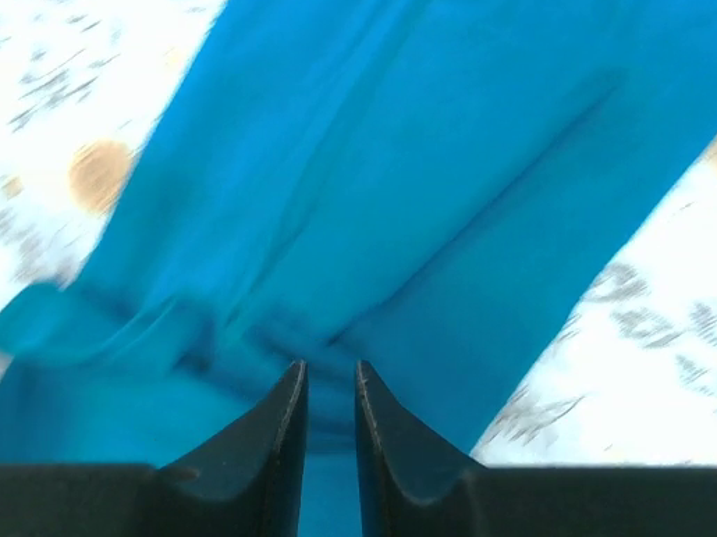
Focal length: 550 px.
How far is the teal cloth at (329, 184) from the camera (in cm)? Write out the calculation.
True span ~ 19.9 cm
Edges: (185, 79), (546, 342)
Span in pixels = sqrt((546 - 185)**2 + (342 - 79)**2) = 447 px
Depth = focal length * true span / span in pixels = 550 * 19.9 / 447 = 24.5 cm
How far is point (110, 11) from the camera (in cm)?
27.7
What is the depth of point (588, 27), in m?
0.212
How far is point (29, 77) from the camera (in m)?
0.287
